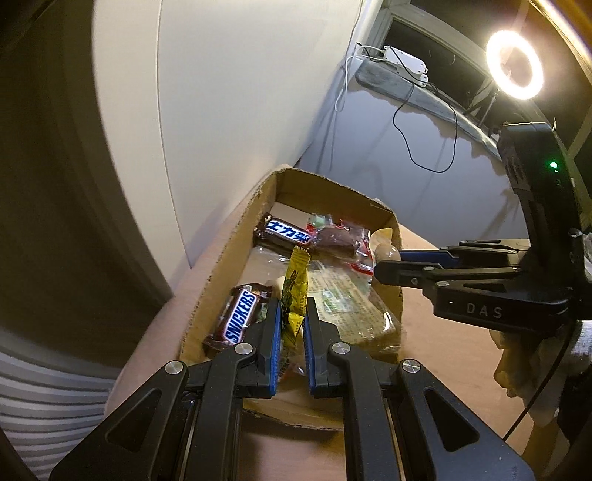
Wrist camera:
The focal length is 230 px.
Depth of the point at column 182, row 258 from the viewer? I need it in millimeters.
That's 200mm.
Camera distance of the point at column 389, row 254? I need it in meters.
The depth is 0.168m.
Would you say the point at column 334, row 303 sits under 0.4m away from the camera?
yes
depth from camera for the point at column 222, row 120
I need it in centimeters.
It's 16.3cm away.
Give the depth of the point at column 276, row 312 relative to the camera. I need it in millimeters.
Its depth is about 103mm.
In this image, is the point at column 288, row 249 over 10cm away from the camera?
yes
